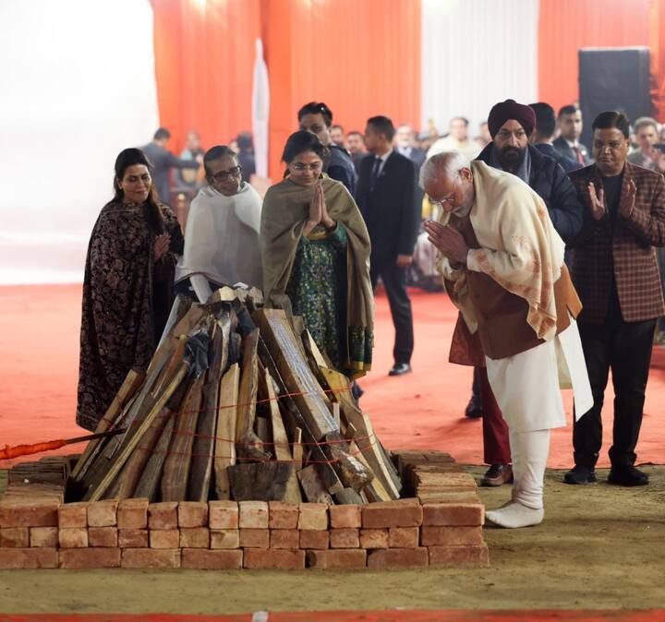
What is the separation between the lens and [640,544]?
5.25 m

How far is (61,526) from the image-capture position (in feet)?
15.9

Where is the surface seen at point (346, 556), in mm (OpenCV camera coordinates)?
(53, 905, 4875)

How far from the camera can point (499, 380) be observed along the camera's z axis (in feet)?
18.1

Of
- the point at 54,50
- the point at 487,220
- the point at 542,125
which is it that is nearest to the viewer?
the point at 487,220

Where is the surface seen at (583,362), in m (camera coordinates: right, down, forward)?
(1.07, 0.22, 5.67)

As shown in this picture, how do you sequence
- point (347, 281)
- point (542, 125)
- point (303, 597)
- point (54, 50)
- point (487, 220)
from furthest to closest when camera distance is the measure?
1. point (54, 50)
2. point (542, 125)
3. point (347, 281)
4. point (487, 220)
5. point (303, 597)

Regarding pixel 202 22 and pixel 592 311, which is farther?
pixel 202 22

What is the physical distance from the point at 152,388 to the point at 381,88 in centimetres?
1189

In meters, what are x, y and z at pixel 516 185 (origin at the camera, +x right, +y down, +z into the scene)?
(0.74, -0.51, 5.35)

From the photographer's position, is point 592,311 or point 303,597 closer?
point 303,597

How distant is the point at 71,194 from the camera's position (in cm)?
1675

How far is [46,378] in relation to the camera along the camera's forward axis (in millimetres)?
9727

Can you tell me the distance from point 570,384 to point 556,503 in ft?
2.06

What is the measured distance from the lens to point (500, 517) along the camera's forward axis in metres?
5.48

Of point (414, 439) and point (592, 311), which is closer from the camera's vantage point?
point (592, 311)

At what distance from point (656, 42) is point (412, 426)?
9.88 metres

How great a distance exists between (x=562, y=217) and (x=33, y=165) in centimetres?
1153

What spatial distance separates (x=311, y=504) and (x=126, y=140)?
12.5 metres

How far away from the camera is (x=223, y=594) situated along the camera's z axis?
14.8 feet

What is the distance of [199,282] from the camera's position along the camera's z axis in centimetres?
658

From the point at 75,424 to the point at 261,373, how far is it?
2.88 m

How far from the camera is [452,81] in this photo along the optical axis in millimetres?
16750
